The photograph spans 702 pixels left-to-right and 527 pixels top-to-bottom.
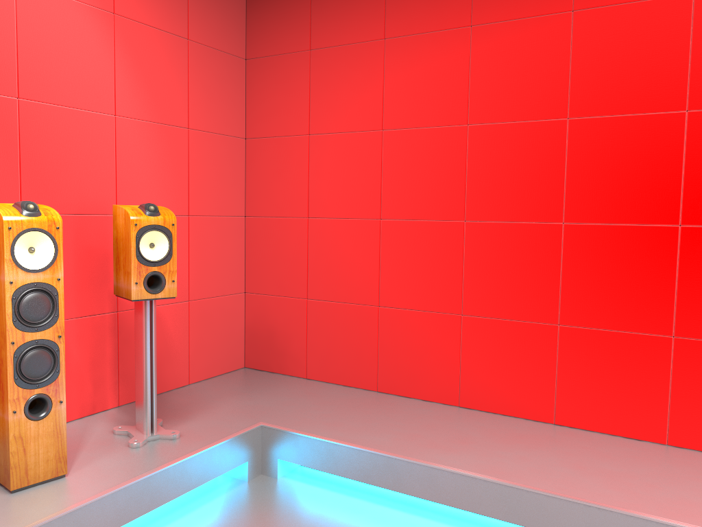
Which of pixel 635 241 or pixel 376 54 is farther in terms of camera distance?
pixel 376 54

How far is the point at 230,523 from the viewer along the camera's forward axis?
2.50 meters

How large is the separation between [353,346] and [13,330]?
6.24 feet

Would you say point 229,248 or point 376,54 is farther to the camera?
point 229,248

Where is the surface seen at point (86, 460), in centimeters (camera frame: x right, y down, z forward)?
(-109, 81, 250)

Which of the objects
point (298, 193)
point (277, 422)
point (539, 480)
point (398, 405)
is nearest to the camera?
point (539, 480)

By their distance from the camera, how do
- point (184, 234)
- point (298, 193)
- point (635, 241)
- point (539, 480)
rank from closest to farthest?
point (539, 480) < point (635, 241) < point (184, 234) < point (298, 193)

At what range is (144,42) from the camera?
3200 mm

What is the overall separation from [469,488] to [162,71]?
8.55ft

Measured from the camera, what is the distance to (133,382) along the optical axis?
3.26 m

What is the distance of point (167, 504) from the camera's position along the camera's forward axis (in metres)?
2.65

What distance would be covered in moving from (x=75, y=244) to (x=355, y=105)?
1.68 metres

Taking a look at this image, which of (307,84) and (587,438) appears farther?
(307,84)

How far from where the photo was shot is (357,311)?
357cm

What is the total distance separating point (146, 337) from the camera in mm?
2688

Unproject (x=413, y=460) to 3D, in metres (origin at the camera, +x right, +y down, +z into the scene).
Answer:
(0.26, 0.82, 2.54)

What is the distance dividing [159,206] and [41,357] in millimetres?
855

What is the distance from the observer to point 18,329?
7.10ft

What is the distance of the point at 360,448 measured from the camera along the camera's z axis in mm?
2672

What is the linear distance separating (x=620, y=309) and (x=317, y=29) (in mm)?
2293

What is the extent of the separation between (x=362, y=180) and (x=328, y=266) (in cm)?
56

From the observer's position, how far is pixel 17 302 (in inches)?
84.7

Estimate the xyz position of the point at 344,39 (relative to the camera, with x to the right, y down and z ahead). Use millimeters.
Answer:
(-38, -1292, 3510)
